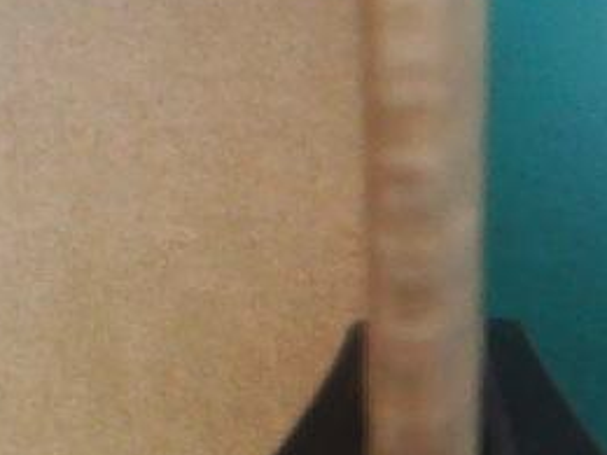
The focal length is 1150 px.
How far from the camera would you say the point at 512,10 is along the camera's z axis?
0.370 meters

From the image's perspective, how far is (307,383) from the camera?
180mm

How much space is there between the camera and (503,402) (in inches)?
3.99

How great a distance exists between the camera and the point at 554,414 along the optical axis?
9.9cm

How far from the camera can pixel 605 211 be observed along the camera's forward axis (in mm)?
347
